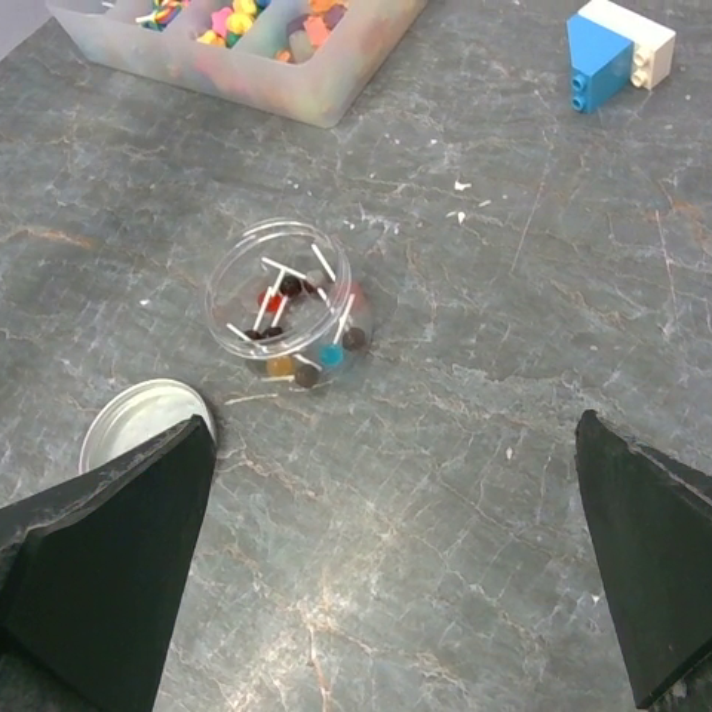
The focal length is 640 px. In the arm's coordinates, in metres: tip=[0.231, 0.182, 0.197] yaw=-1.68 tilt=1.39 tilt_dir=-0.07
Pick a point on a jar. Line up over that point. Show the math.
Jar: at (285, 300)
Going straight down, the gripper lands at: (480, 572)
Offset right in the image ~ -0.110 m
Offset up in the image ~ 0.165 m
Image right, in the arm's axes = (cos(yaw), sin(yaw)) = (cos(-1.68), sin(-1.68)) = (-0.109, -0.994)
Image up, in the arm's axes = (-sin(yaw), cos(yaw)) = (0.994, -0.109)
Move = offset right * image right + offset up * image up = -0.110 * (-0.109, -0.994) + 0.165 * (0.994, -0.109) = (0.176, 0.091) m
New position = tip + move = (0.231, 0.182) + (0.176, 0.091) = (0.407, 0.273) m
Length of the move = sqrt(0.176**2 + 0.091**2) = 0.198 m
Lined up to begin with (within 0.02 m)? 0.198 >= 0.02, so no
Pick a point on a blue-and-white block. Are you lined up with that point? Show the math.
Blue-and-white block: at (600, 51)
Going straight down, the gripper lands at: (480, 572)
Offset right in the image ~ 0.098 m
Offset up in the image ~ 0.302 m
Image right, in the arm's axes = (cos(yaw), sin(yaw)) = (cos(-1.68), sin(-1.68)) = (-0.109, -0.994)
Image up, in the arm's axes = (-sin(yaw), cos(yaw)) = (0.994, -0.109)
Move = offset right * image right + offset up * image up = 0.098 * (-0.109, -0.994) + 0.302 * (0.994, -0.109) = (0.290, -0.130) m
New position = tip + move = (0.231, 0.182) + (0.290, -0.130) = (0.521, 0.052) m
Length of the move = sqrt(0.290**2 + (-0.130)**2) = 0.318 m
Lined up (within 0.02 m)? 0.318 >= 0.02, so no
